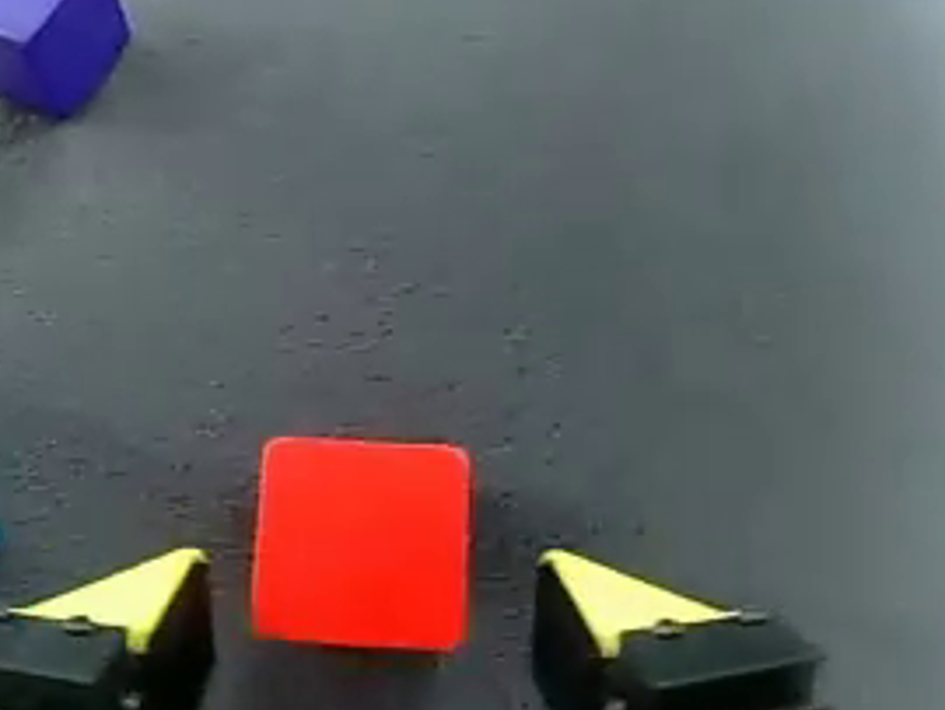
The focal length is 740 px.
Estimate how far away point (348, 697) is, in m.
0.117
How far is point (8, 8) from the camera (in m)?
0.145
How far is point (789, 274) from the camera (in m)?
0.152
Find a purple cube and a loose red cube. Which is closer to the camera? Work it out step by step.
Purple cube: pixel (43, 26), depth ≈ 14.4 cm
Loose red cube: pixel (362, 543), depth ≈ 10.1 cm
Depths: 10.1 < 14.4
Answer: loose red cube
